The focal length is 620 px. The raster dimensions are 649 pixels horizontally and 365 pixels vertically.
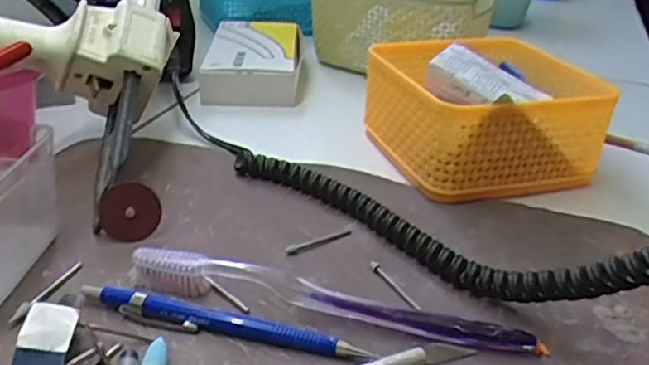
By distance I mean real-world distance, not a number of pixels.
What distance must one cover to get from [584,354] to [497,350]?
0.128ft

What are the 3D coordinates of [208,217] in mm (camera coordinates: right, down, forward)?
(-68, 21, 363)

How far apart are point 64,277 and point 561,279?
23.3cm

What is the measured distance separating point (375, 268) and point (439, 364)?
70 millimetres

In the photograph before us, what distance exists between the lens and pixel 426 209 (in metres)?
0.378

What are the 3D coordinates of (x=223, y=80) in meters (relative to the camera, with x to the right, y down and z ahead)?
(-0.082, -0.083, 0.501)

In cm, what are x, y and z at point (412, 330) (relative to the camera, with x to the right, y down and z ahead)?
(4.0, 6.6, 27.9)

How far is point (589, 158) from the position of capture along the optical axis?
40.5 cm

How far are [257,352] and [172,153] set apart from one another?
0.653 ft

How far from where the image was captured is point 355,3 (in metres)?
0.546

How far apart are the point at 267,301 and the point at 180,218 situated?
3.60 inches

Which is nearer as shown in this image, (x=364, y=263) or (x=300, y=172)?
(x=364, y=263)

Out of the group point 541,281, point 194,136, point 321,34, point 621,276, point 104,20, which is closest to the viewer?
point 621,276

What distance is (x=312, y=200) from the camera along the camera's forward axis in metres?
0.383

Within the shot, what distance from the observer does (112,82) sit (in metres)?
0.394

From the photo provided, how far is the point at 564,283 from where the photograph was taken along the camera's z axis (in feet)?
0.872

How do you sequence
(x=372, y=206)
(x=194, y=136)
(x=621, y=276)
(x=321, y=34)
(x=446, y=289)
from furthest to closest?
(x=321, y=34) > (x=194, y=136) > (x=372, y=206) > (x=446, y=289) > (x=621, y=276)

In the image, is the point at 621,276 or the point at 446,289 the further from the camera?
the point at 446,289

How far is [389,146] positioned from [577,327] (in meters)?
0.180

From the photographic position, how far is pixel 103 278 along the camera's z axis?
0.308m

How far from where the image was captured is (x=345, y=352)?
0.266m

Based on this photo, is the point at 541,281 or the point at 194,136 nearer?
the point at 541,281

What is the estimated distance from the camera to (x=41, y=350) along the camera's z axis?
0.244m
